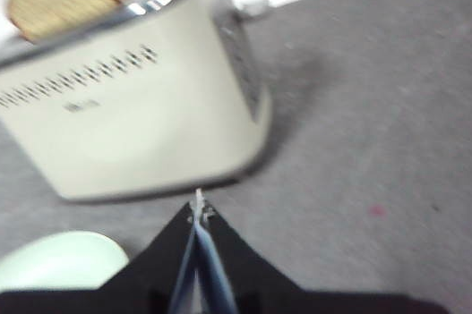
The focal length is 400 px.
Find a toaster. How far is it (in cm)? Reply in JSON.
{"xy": [146, 99], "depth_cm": 33.1}
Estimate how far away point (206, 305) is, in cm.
10.7
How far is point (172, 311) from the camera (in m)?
0.08
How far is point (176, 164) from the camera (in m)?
0.37
